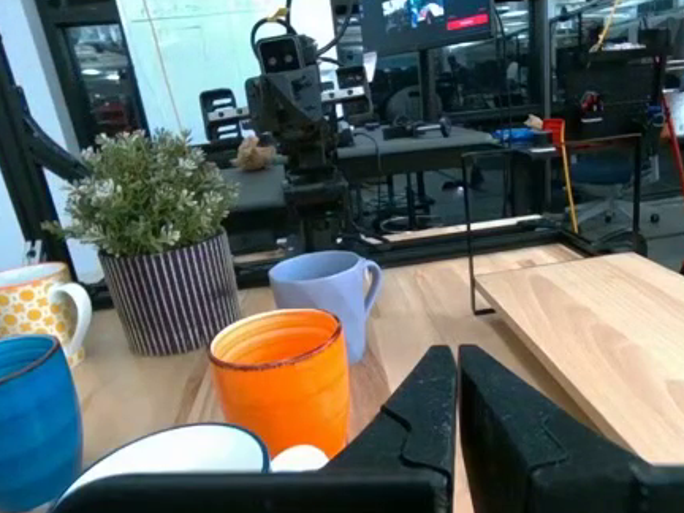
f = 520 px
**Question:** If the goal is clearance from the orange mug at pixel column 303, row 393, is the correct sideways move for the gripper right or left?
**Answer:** right

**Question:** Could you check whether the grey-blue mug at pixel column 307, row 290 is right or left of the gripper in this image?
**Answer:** left

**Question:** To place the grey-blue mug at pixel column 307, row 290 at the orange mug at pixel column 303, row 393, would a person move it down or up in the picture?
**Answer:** down

